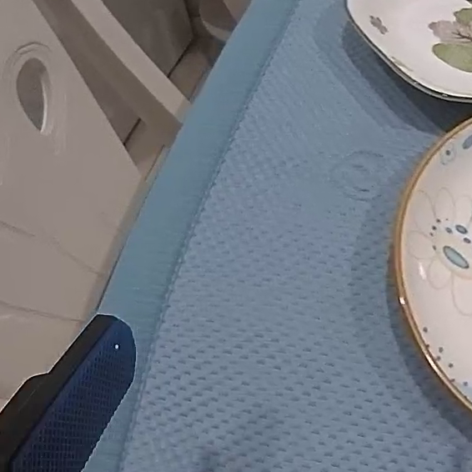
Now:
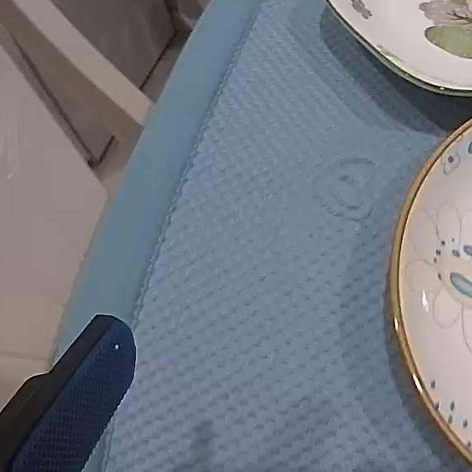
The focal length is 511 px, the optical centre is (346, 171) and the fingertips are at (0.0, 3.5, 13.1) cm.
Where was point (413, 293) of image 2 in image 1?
[412, 260]
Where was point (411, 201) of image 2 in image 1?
[412, 187]
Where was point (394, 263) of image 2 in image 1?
[397, 237]
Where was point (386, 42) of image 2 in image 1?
[399, 54]
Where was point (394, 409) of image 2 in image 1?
[392, 355]
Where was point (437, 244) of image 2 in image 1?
[433, 222]
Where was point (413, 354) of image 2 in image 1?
[412, 310]
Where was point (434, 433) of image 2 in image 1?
[427, 376]
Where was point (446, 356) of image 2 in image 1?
[438, 313]
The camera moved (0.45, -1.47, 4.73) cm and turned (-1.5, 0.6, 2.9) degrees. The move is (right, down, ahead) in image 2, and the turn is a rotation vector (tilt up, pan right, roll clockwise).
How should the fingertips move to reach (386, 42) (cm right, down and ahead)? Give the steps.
Match in image 1: (399, 54)
Lens distortion: small
Corrected for the turn = (399, 54) rotated by (1.5, -0.6, -2.9) degrees = (388, 38)
Shift in y = 38 - 42 = -4 px, too small to triangulate
Depth by eye: about 28.7 cm
Right of the camera: about 2.3 cm
Down from the camera: about -7.5 cm
From the fingertips = (right, down, depth) - fingertips = (2.3, -7.5, 28.7) - (0.0, 3.5, 13.1) = (2.3, -11.0, 15.6) cm
Between the fingers? no
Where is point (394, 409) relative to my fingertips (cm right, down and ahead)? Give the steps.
Match in image 1: (392, 355)
Lens distortion: too large to triangulate
Depth by eye: about 19.1 cm
Right of the camera: about 2.0 cm
Down from the camera: about 9.6 cm
From the fingertips = (right, down, depth) - fingertips = (2.0, 9.6, 19.1) - (0.0, 3.5, 13.1) = (2.0, 6.1, 6.0) cm
Between the fingers? no
